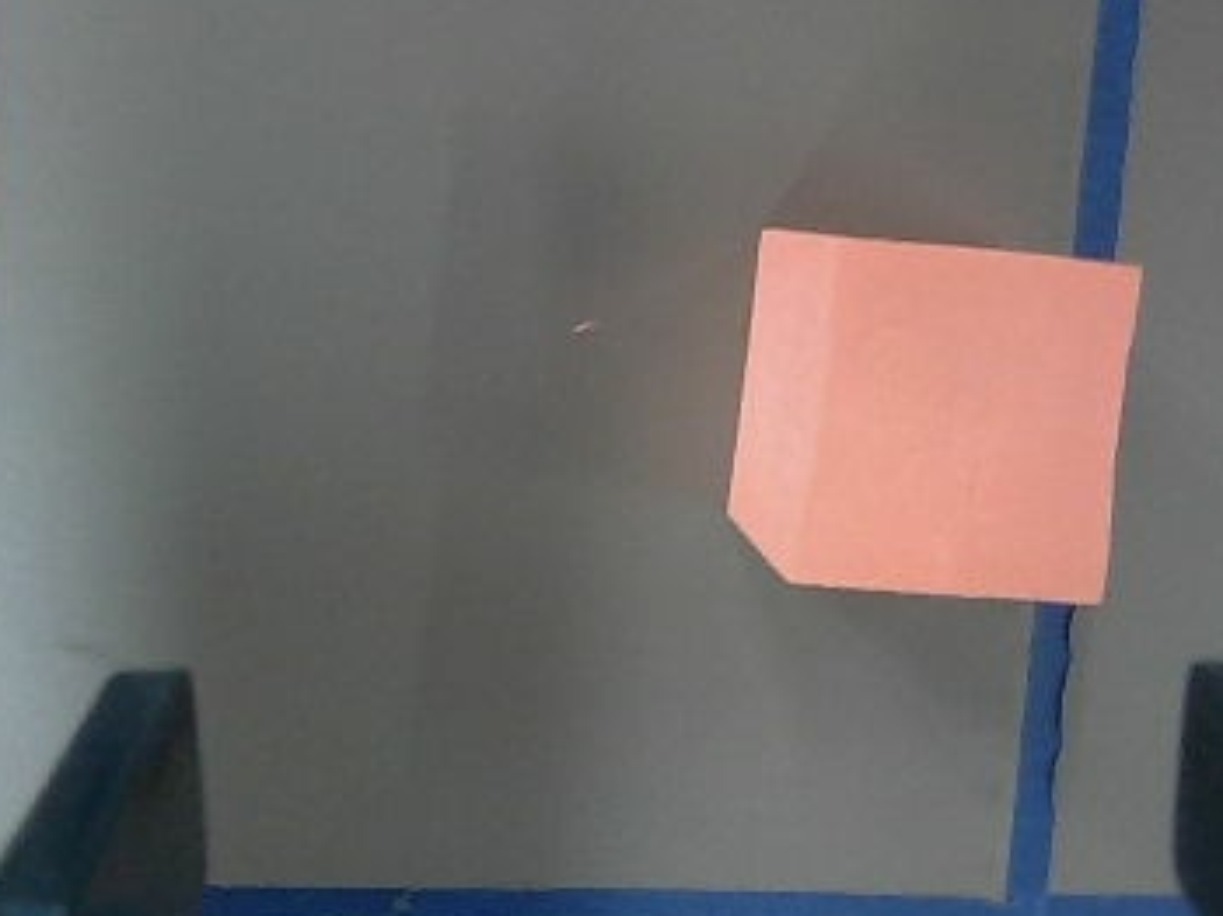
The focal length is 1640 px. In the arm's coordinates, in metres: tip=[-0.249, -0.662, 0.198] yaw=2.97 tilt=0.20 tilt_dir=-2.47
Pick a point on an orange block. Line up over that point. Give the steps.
Orange block: pixel (931, 396)
Spot straight below the gripper: (524, 439)
Gap right in the image ≈ 0.069 m
Gap up in the image ≈ 0.015 m
Image right, in the arm's axes = (cos(yaw), sin(yaw)) = (cos(2.97), sin(2.97)) = (-0.985, 0.171)
Image up, in the arm's axes = (-sin(yaw), cos(yaw)) = (-0.171, -0.985)
Move = gap right · image right + gap up · image up = 0.069 · (-0.985, 0.171) + 0.015 · (-0.171, -0.985) = (-0.071, -0.003) m
Target = tip + move = (-0.249, -0.662) + (-0.071, -0.003) = (-0.320, -0.665) m
Length of the move = √((-0.071)² + (-0.003)²) = 0.071 m
Lined up to begin with (within 0.02 m)? 0.071 ≥ 0.02, so no
